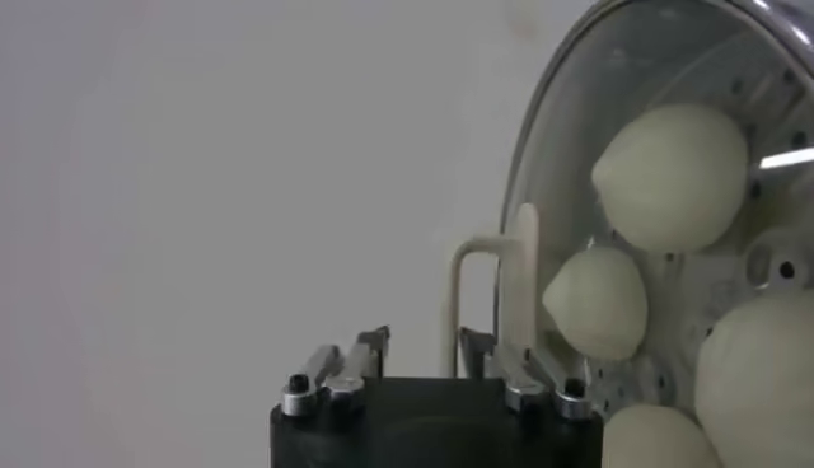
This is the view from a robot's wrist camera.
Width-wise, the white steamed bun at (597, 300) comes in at 56 mm.
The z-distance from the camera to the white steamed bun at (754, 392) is 130 mm.
